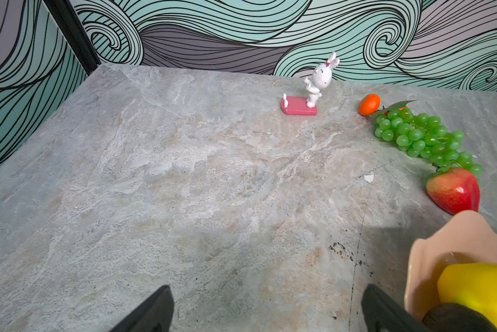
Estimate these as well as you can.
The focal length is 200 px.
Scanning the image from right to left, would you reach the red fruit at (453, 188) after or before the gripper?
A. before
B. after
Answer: A
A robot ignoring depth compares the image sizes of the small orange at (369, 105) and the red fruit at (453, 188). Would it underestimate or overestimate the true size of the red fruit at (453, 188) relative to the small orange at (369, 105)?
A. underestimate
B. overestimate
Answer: B
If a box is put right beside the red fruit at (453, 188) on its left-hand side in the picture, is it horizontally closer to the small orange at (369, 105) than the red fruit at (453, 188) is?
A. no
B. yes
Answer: B
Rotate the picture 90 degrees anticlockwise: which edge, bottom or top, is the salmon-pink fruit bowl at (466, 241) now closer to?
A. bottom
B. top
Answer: B
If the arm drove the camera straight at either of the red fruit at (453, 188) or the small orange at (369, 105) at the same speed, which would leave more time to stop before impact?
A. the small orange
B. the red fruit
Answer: A
